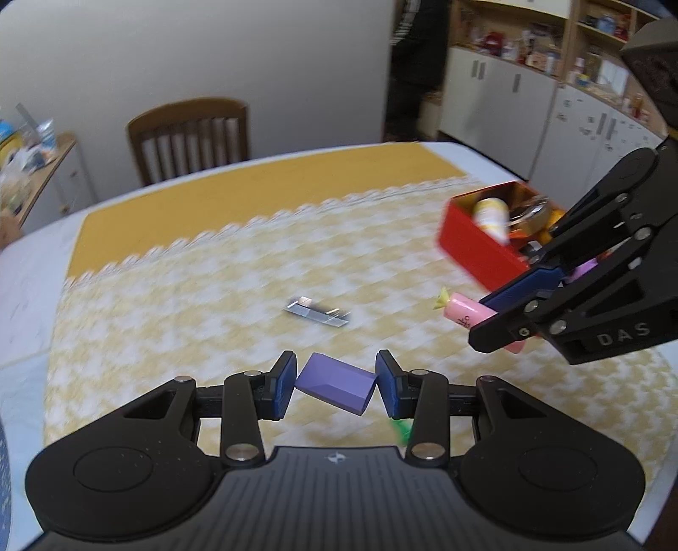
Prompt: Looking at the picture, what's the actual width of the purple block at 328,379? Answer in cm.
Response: 2.0

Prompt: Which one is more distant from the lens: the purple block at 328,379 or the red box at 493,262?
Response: red box

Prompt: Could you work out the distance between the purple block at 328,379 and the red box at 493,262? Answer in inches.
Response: 9.5

